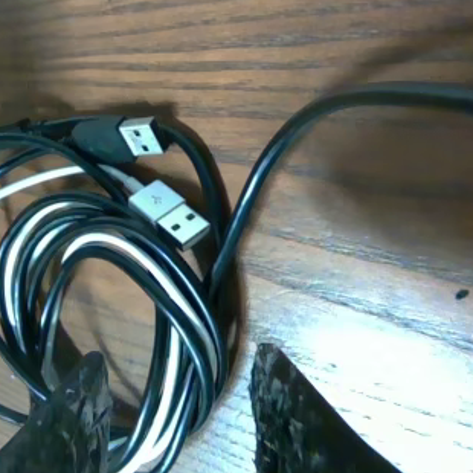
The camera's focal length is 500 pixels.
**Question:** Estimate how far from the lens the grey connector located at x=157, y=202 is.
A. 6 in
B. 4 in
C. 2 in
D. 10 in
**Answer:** A

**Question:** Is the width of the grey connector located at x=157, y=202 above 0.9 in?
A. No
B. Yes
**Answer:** A

